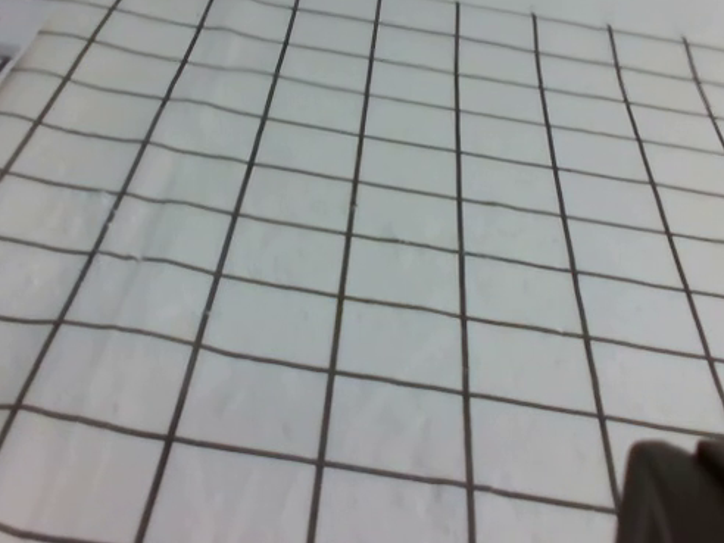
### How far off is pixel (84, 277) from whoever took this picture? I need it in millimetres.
330 mm

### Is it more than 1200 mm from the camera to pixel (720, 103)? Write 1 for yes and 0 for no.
0

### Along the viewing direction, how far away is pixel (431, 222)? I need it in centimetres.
39.8 cm

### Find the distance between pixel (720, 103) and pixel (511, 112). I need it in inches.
5.3 in

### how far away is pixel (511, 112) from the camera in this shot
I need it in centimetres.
48.3 cm

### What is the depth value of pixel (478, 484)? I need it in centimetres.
29.6 cm

